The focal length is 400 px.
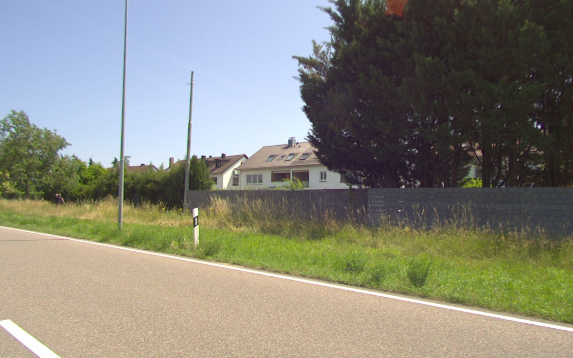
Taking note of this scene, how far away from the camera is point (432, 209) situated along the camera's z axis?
1676 centimetres

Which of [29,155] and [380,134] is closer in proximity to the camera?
[380,134]

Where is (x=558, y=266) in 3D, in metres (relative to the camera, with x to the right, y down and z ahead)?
(5.28, 1.64, 7.57)

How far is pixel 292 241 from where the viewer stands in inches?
473

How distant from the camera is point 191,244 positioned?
10843mm

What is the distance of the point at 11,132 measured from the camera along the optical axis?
44197mm

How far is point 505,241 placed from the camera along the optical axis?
8.79 m

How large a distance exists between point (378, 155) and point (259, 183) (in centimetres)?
5558

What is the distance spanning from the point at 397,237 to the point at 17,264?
28.8 ft

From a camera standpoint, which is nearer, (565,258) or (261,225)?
(565,258)

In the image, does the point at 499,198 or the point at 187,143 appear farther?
the point at 187,143

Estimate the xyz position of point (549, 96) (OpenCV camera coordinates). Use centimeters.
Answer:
(831, -254, 1240)

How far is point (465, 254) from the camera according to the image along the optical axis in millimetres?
8868

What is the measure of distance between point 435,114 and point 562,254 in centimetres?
701

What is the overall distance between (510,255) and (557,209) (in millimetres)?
7211

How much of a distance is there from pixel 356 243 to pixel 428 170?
38.7ft

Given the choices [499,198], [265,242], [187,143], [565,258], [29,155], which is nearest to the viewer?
[565,258]

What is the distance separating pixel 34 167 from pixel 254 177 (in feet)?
98.9

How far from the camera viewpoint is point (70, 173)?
1833 inches

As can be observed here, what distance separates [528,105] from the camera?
37.9ft

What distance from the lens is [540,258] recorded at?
26.2 feet

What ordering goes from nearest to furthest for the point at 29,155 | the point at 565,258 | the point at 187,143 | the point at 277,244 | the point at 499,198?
1. the point at 565,258
2. the point at 277,244
3. the point at 499,198
4. the point at 187,143
5. the point at 29,155

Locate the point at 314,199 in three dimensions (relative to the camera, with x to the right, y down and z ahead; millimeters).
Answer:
(1517, 1030, 21066)
